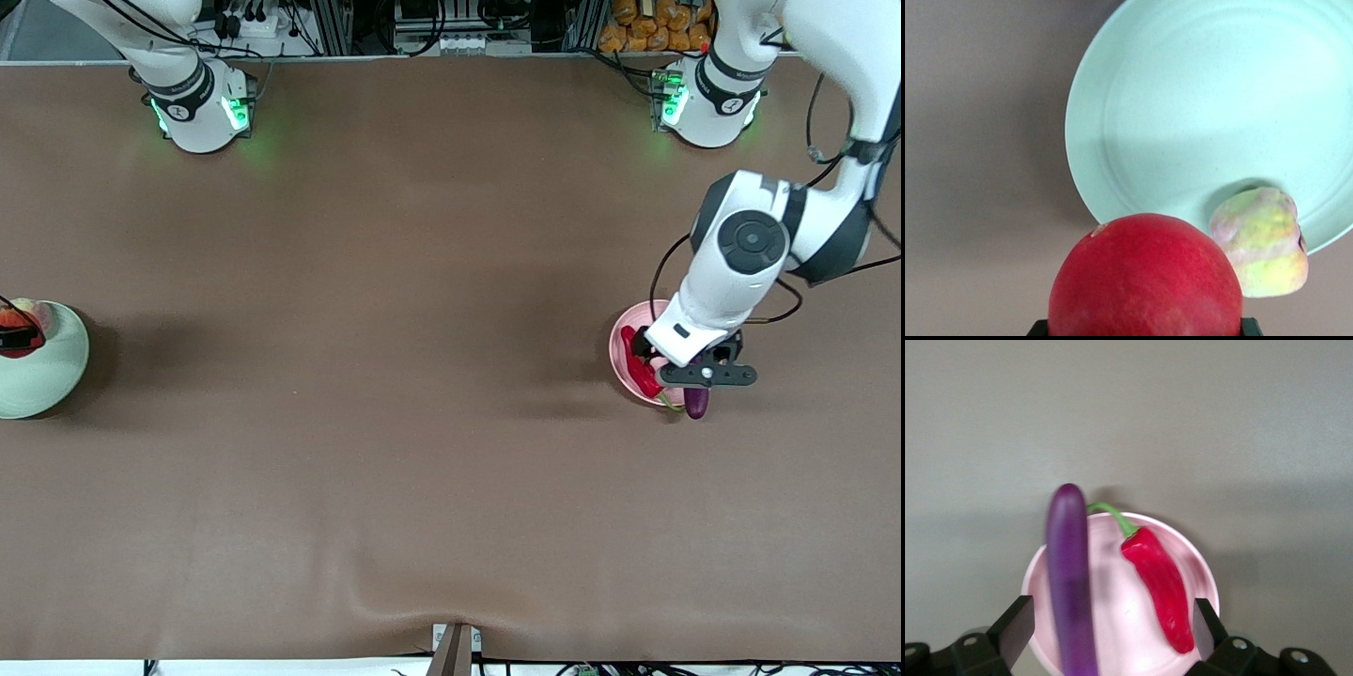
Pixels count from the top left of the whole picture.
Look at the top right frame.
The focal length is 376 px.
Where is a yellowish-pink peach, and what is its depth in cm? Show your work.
Position in the image: (1258, 241)
Edges: (1245, 191), (1272, 296)
Apparent span = sqrt((1272 - 1245)**2 + (296 - 191)**2) = 108 px
Actual span ~ 7.3 cm
Depth = focal length * actual span / apparent span = 376 * 7.3 / 108 = 25.4 cm
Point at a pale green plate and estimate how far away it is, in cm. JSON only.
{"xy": [1246, 108], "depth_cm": 24.7}
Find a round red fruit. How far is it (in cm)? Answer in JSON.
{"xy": [1145, 315], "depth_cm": 11.0}
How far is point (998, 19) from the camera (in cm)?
21.3
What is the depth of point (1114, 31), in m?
0.21
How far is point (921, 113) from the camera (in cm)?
24.4
